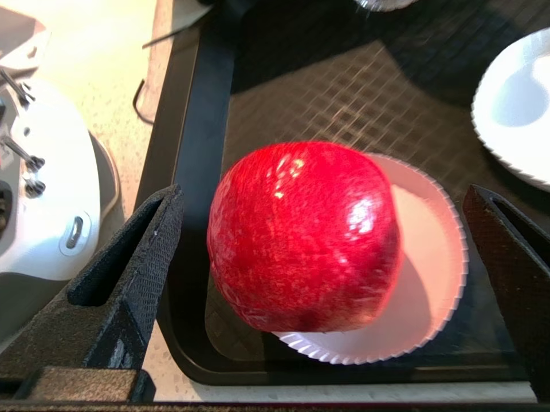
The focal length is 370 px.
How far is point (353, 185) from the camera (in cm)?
12.6
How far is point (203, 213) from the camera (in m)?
0.230
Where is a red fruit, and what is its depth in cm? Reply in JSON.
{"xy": [305, 232], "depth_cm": 12.1}
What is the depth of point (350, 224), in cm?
12.2
